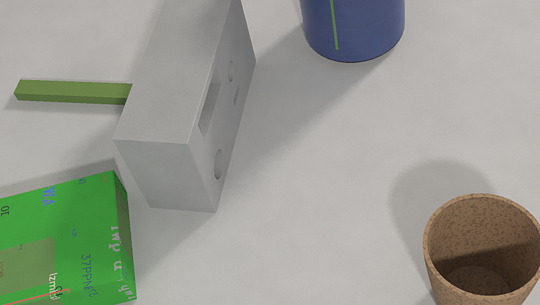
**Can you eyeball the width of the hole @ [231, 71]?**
1.3 centimeters

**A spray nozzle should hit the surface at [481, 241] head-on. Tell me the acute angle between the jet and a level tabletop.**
8 degrees

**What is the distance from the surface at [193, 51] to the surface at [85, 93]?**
11.3 centimeters

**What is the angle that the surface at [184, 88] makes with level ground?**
0 degrees

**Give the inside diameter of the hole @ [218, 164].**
1.7 centimeters

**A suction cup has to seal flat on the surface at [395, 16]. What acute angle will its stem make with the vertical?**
90 degrees

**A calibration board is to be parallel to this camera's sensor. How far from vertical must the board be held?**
53 degrees

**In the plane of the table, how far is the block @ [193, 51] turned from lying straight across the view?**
79 degrees

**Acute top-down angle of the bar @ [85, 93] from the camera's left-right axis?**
10 degrees

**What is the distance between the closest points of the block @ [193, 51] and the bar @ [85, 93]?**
3.2 centimeters

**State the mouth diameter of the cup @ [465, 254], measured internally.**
4.9 centimeters

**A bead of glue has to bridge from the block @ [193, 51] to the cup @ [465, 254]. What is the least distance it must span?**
12.3 centimeters

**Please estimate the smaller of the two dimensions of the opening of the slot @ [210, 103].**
1.5 centimeters

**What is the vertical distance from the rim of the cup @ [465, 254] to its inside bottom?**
5.5 centimeters

